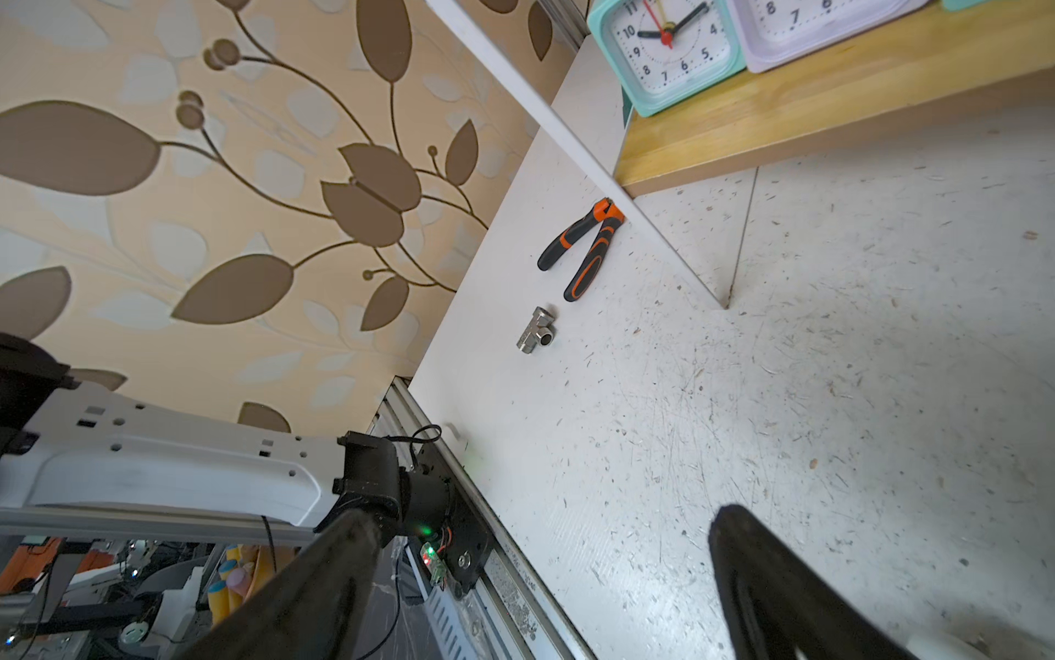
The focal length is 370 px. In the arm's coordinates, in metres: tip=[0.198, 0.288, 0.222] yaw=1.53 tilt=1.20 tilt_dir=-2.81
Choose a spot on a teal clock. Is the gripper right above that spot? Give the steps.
Teal clock: pixel (668, 44)
Going straight down, the gripper lands at: (778, 565)
Error right in the image ≈ 0.064 m (measured in the arm's xy plane; from this camera angle, the point appears left of the landing spot)
Error up in the image ≈ 0.179 m
Image right, in the arm's axes = (cos(yaw), sin(yaw)) = (cos(1.53), sin(1.53)) = (0.041, 0.999)
Image up, in the arm's axes = (-sin(yaw), cos(yaw)) = (-0.999, 0.041)
Move = error right × image right + error up × image up = 0.064 × (0.041, 0.999) + 0.179 × (-0.999, 0.041) = (-0.176, 0.071) m
Goal = tip + move = (0.198, 0.288) + (-0.176, 0.071) = (0.022, 0.359) m
Length of the move = √((-0.176)² + 0.071²) = 0.190 m
Lined up (within 0.02 m)? 0.190 ≥ 0.02, so no
